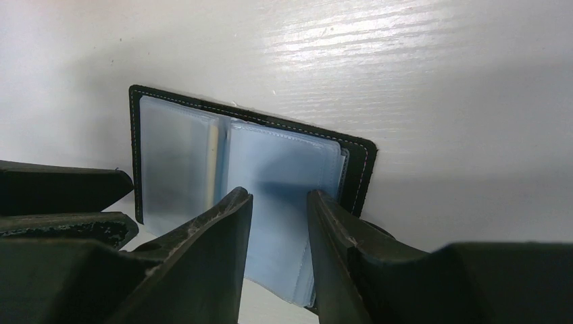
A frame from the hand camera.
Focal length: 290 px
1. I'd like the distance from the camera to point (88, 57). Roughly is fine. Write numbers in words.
two hundred seven millimetres
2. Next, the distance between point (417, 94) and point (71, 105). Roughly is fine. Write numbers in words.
two hundred fifty-one millimetres
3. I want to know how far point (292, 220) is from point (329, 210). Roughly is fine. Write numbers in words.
fifty millimetres
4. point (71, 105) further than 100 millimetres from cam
yes
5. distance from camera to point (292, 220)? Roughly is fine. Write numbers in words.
one hundred fifty-eight millimetres
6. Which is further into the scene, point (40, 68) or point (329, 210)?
point (40, 68)
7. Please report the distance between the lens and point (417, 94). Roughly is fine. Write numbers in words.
one hundred twenty-three millimetres
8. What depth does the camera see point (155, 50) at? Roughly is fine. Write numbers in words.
one hundred seventy-nine millimetres
